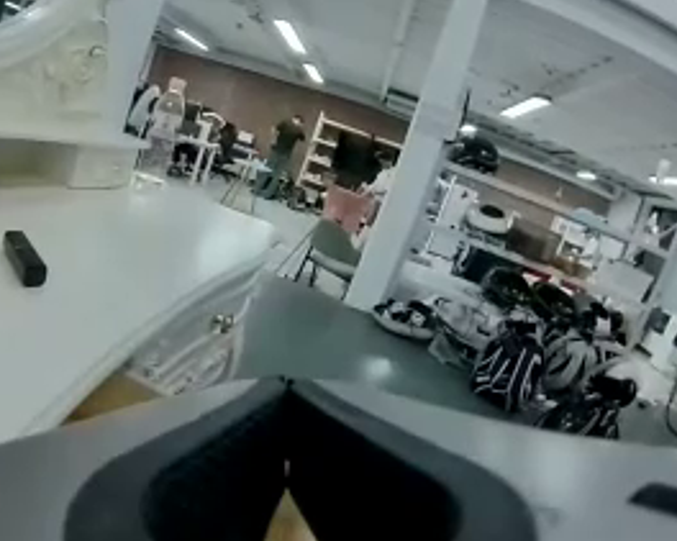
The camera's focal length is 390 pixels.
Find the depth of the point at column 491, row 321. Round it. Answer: ~9 feet
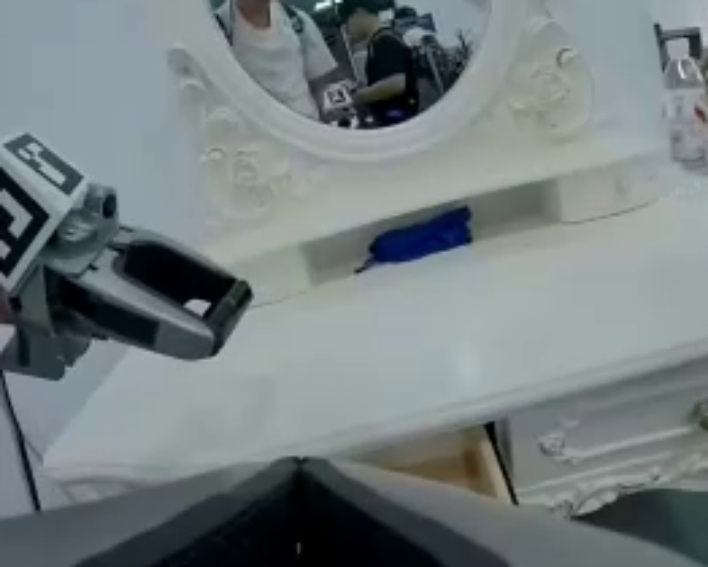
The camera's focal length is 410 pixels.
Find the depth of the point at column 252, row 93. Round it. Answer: ~2 feet
